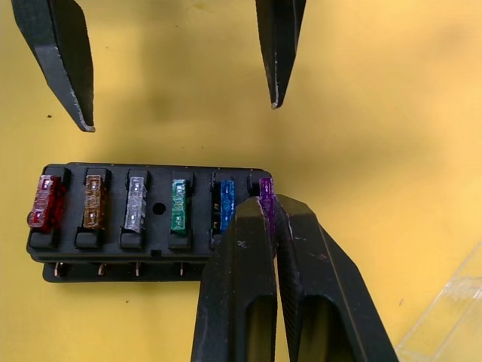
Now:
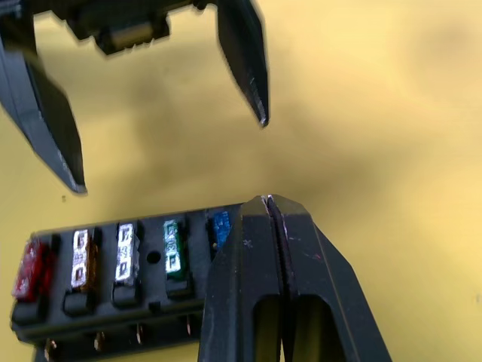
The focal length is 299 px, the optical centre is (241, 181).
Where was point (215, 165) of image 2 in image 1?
[215, 111]
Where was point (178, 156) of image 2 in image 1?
[182, 92]
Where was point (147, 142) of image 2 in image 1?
[152, 68]
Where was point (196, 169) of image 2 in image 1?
[197, 110]
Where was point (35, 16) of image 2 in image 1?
out of view
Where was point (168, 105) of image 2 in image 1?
[181, 29]
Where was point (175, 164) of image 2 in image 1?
[177, 100]
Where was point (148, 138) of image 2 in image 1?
[154, 63]
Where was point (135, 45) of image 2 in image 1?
out of view
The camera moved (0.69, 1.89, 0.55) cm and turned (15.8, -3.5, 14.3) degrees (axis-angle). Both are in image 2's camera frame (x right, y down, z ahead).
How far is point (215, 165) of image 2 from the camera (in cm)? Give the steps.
In image 1: (215, 111)
Lens distortion: small
With the camera's turn undone = (215, 111) rotated by (-15.8, 3.5, -14.3) degrees = (228, 200)
Shift in y = 200 - 165 = 35 px
Pixels from centre = 200 - 181 = 19 px
Depth = (focal length × move down - pixels from centre × move ahead) / shift = (299 × 1.89 - 19 × 0.55) / 35 = (565.11 - 10.45) / 35 = 554.66 / 35 = 15.8 cm
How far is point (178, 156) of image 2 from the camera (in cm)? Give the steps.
In image 1: (182, 92)
Lens distortion: small
With the camera's turn undone = (182, 92) rotated by (-15.8, 3.5, -14.3) degrees = (193, 191)
Shift in y = 191 - 156 = 35 px
Pixels from centre = 191 - 181 = 10 px
Depth = (focal length × move down - pixels from centre × move ahead) / shift = (299 × 1.89 - 10 × 0.55) / 35 = (565.11 - 5.5) / 35 = 559.61 / 35 = 16.0 cm
